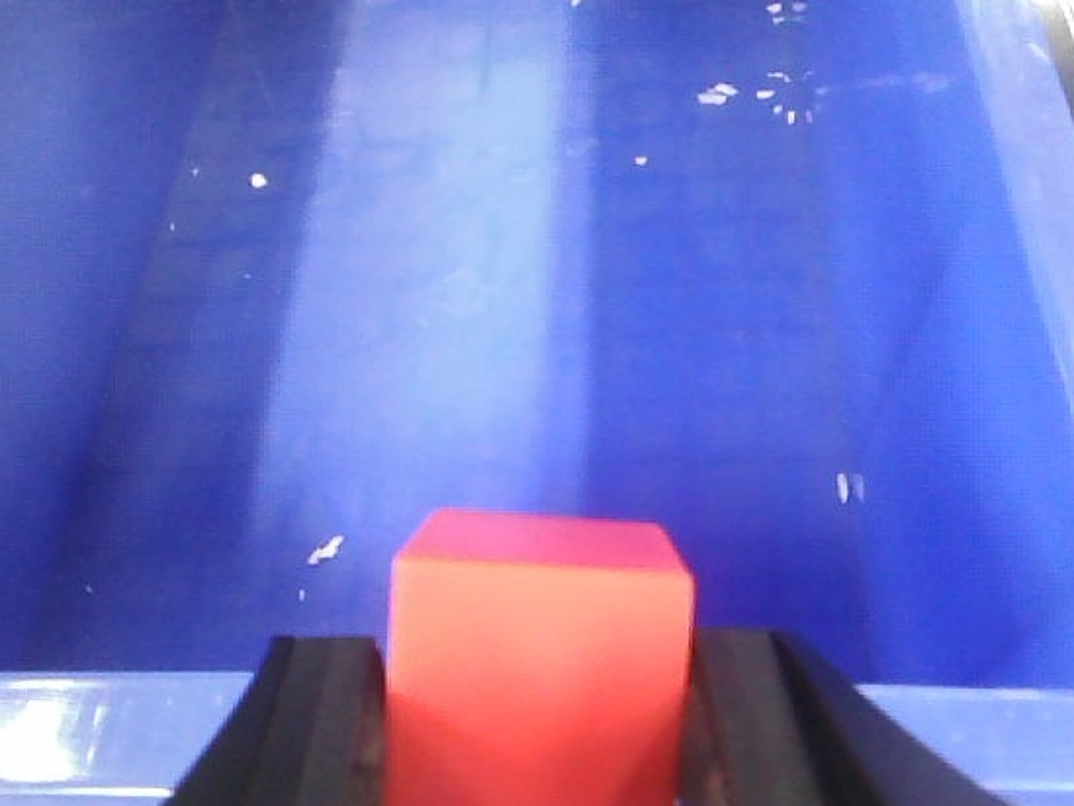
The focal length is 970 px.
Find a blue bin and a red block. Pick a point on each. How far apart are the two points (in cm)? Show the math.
Blue bin: at (79, 720), depth ≈ 18.2 cm
Red block: at (542, 683), depth ≈ 10.2 cm
Difference across the image ≈ 9.0 cm
Depth difference = 18.2 - 10.2 = 8.0 cm
Distance = sqrt(difference across the image^2 + depth difference^2) = sqrt(9.0^2 + 8.0^2) = 12.0 cm
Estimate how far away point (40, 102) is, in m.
0.398
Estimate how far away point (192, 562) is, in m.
0.382
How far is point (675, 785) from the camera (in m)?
0.086
